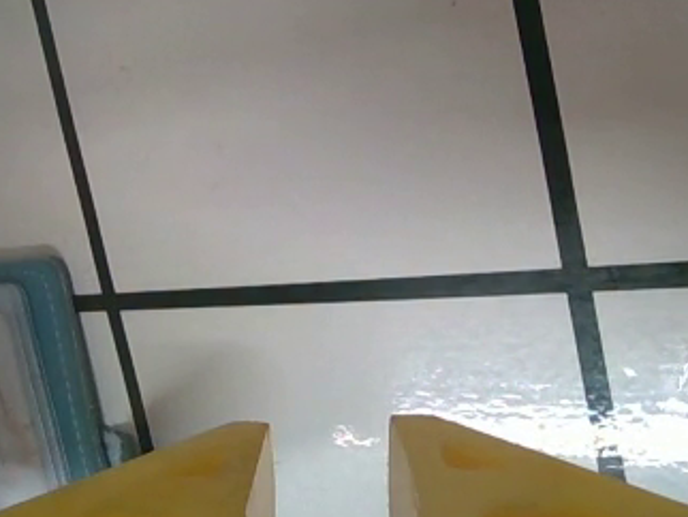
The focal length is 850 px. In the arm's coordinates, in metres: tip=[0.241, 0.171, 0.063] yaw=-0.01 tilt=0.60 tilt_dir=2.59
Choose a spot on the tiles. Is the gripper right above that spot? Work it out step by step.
Tiles: at (291, 58)
Where the gripper would land: (491, 311)
Gap right in the picture ~ -0.035 m
Gap up in the picture ~ 0.041 m
Picture right, in the arm's axes = (cos(yaw), sin(yaw)) = (cos(-0.01), sin(-0.01)) = (1.000, -0.010)
Picture up, in the arm's axes = (-sin(yaw), cos(yaw)) = (0.010, 1.000)
Move = gap right * picture right + gap up * picture up = -0.035 * (1.000, -0.010) + 0.041 * (0.010, 1.000) = (-0.035, 0.041) m
Target = tip + move = (0.241, 0.171) + (-0.035, 0.041) = (0.206, 0.212) m
Distance to move = sqrt((-0.035)**2 + 0.041**2) = 0.054 m
Lined up (within 0.02 m)? 0.054 >= 0.02, so no
